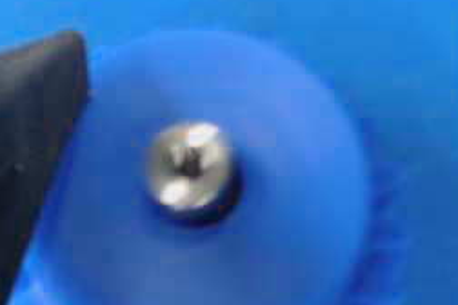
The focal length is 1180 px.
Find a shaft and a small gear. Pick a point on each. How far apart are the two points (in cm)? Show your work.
Shaft: at (189, 171), depth ≈ 15.6 cm
Small gear: at (200, 207), depth ≈ 15.4 cm
Difference across the image ≈ 0.5 cm
Depth difference = 15.6 - 15.4 = 0.2 cm
Straight-line distance = √(difference across the image² + depth difference²) = √(0.5² + 0.2²) = 0.5 cm
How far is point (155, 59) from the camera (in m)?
0.166
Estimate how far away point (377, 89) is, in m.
0.231
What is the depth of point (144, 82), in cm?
16.5
